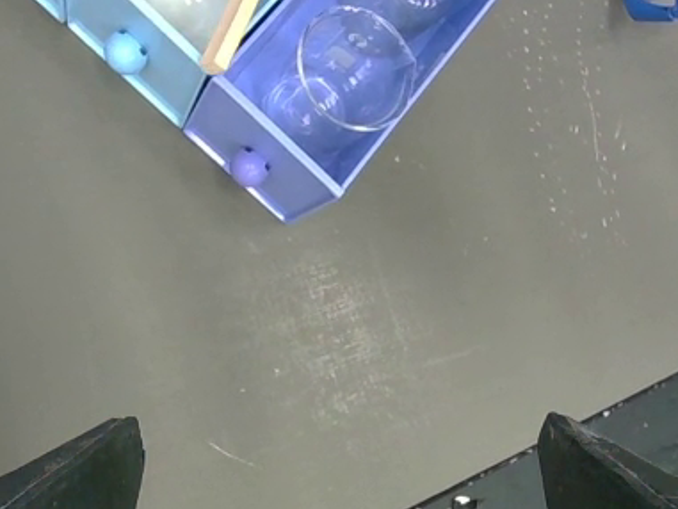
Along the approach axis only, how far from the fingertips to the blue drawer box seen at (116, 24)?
Approximately 223 millimetres.
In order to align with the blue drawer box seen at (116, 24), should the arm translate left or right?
Left.
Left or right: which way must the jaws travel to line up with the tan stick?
Left.
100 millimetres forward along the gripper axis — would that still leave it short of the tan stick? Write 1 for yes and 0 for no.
1
